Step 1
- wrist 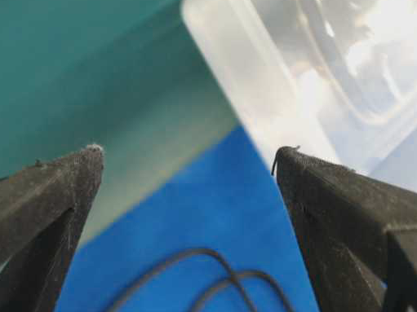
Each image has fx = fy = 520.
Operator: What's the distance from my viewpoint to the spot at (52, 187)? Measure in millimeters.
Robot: 122
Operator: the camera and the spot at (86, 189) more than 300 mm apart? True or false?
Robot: false
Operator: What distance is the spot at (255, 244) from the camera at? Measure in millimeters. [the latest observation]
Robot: 356
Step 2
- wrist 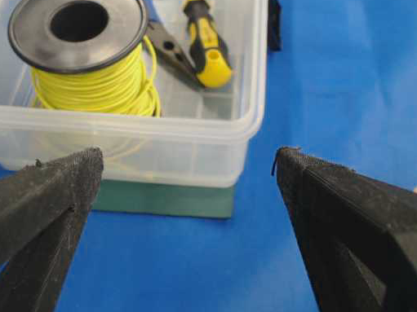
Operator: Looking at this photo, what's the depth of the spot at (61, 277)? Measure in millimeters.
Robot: 134
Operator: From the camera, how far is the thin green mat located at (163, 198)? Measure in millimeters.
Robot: 333
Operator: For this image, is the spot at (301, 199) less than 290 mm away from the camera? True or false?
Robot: true
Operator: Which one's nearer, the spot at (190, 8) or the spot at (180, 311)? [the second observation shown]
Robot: spot at (180, 311)
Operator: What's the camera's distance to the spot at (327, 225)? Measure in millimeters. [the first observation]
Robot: 124
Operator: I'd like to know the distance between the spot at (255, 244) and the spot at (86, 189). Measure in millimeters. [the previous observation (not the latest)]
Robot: 223
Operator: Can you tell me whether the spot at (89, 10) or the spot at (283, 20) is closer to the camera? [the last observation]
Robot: spot at (89, 10)
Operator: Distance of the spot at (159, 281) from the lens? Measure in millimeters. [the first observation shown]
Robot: 340
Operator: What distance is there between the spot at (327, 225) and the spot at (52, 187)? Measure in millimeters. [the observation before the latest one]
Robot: 66
